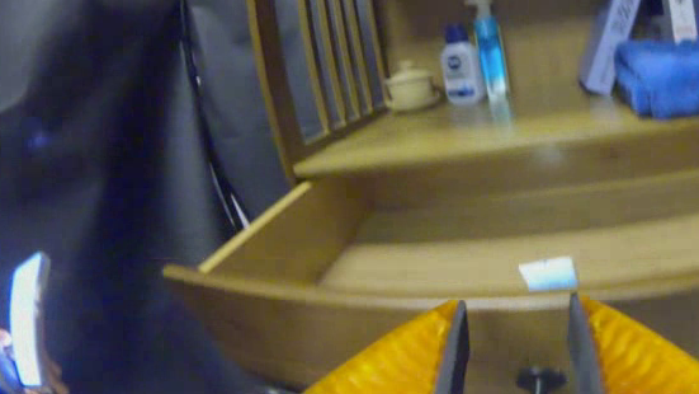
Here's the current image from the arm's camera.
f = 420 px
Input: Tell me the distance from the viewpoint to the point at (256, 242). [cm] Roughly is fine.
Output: about 37 cm
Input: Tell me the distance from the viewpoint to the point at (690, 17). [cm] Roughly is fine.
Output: about 34 cm
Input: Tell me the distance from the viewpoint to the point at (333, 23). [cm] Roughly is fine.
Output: about 59 cm
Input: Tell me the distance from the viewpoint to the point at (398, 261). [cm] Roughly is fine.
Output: about 43 cm
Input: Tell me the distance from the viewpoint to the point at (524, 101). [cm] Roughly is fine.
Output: about 53 cm
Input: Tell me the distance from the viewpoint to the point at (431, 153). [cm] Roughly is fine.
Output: about 39 cm
